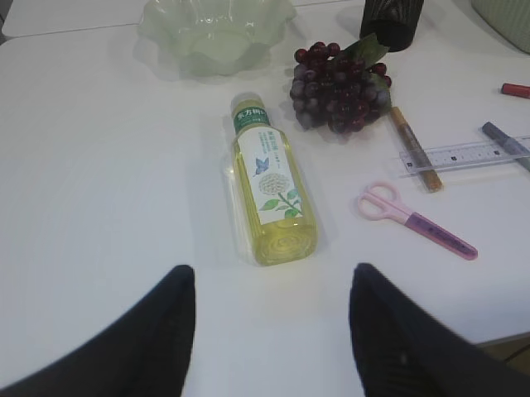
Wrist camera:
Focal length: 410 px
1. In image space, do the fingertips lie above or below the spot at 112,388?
The fingertips appear above the spot at 112,388 in the picture.
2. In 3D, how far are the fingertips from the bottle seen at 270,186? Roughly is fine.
Close to 10 inches.
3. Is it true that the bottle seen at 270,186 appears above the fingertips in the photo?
Yes.
